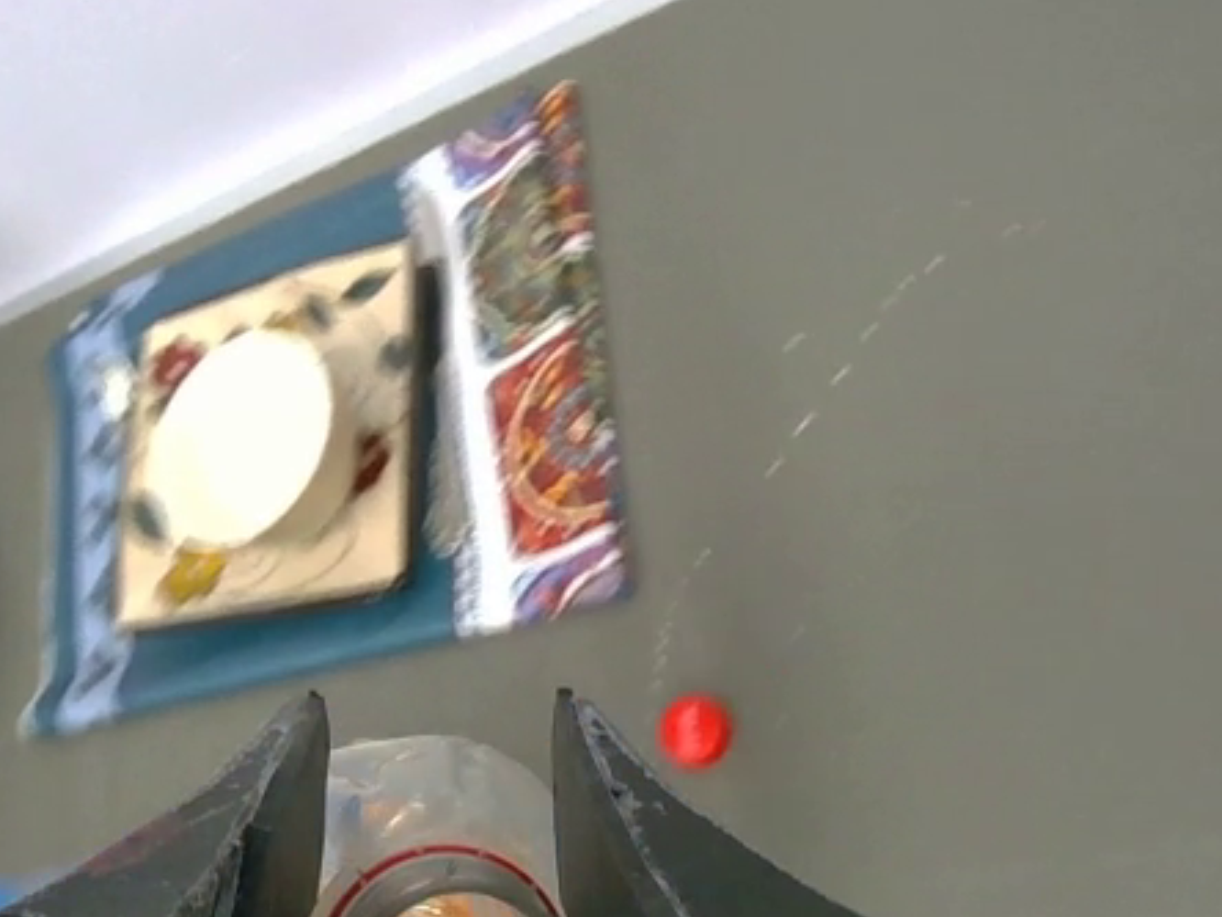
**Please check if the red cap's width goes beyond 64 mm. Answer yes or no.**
no

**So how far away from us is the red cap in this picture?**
I'd say 462 mm.

